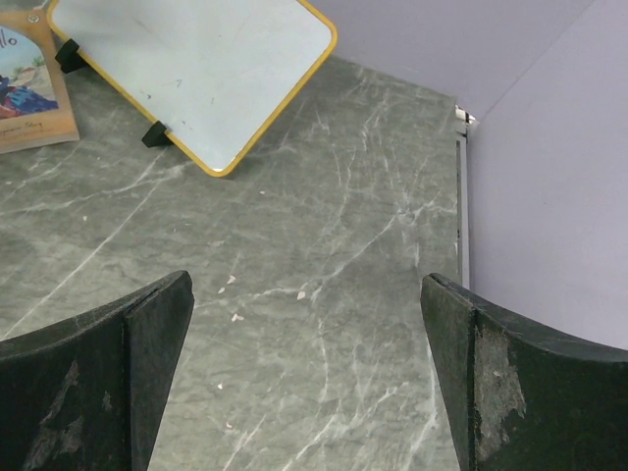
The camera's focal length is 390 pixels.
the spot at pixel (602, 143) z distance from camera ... 382mm
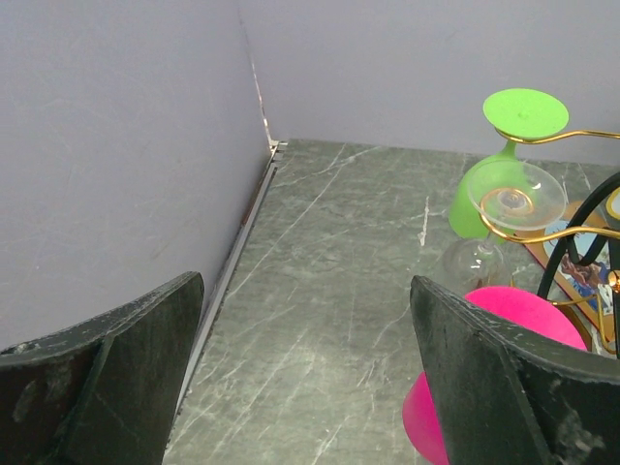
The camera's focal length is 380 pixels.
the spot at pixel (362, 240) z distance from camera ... 606mm
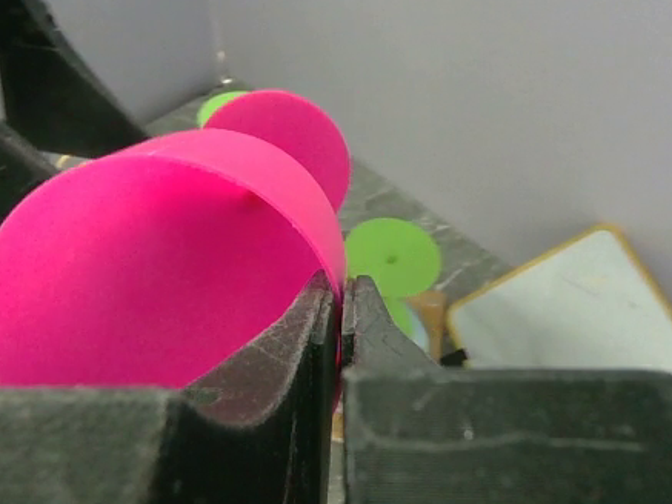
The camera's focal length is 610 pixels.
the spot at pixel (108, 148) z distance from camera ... 307mm
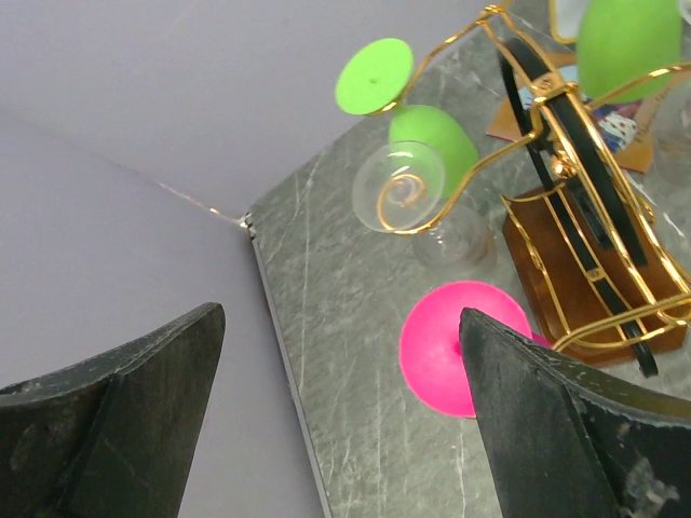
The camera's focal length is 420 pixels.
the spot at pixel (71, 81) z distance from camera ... 507mm
